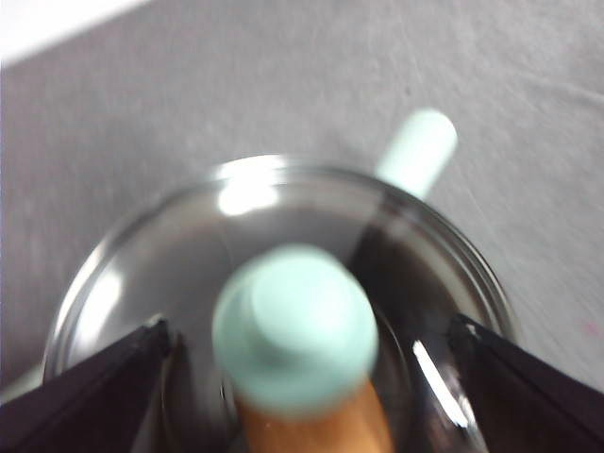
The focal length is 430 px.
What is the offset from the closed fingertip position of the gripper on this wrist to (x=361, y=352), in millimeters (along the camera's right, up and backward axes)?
(14, -7, -1)

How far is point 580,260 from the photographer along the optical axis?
335mm

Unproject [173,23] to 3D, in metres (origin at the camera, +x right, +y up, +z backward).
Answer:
(-0.142, 0.213, -0.451)

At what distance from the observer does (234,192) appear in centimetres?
17.6

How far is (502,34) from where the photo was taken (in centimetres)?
47.4

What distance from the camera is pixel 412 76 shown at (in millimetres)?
431

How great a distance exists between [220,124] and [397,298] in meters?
0.270

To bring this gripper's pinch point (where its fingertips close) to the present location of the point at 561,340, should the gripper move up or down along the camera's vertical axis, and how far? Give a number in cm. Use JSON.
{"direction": "down", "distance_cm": 5.0}

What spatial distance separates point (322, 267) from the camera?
11.5cm

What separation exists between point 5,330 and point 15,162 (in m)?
0.143

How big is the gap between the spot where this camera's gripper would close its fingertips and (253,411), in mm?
43

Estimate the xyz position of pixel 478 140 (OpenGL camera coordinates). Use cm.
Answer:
(15.4, 7.9, -39.3)

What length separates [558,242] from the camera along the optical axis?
0.343 m

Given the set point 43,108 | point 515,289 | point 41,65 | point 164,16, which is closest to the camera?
point 515,289

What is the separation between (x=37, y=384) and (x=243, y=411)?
70 mm

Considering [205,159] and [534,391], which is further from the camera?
[205,159]

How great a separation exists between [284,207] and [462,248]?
0.240 feet

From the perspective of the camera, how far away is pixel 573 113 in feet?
1.364

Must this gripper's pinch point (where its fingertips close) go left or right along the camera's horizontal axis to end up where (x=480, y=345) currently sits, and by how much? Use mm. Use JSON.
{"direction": "right", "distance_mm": 39}

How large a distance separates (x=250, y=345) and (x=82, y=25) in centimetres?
45.6

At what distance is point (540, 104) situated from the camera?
16.55 inches

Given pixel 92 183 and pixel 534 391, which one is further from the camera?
pixel 92 183

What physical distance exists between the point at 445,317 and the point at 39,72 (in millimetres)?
428

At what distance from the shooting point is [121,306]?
15.6cm

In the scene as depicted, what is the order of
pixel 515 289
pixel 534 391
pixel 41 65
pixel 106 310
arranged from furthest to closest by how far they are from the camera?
pixel 41 65, pixel 515 289, pixel 106 310, pixel 534 391

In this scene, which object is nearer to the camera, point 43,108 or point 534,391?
point 534,391

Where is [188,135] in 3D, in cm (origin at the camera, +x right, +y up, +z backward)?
(-10.5, 8.0, -37.4)
